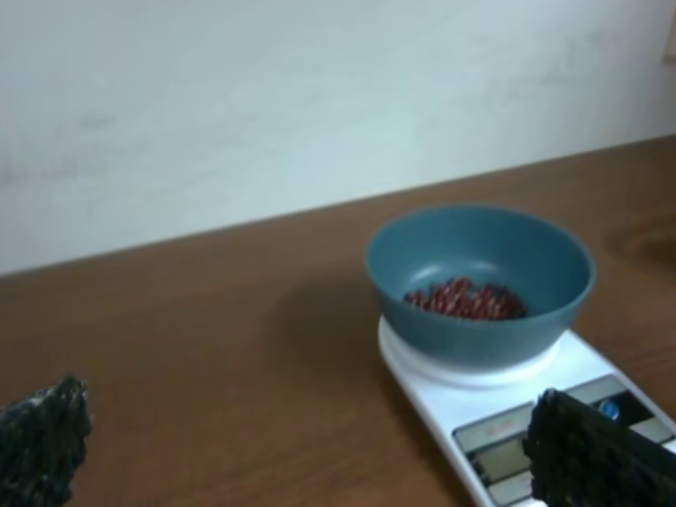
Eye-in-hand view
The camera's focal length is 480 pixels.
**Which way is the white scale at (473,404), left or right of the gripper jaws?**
right

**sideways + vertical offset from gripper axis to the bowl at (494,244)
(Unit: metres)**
0.162 to the right and 0.121 down

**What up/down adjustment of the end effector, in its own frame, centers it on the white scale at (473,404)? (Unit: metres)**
0.183 down

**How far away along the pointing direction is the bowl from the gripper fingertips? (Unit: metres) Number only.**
0.321

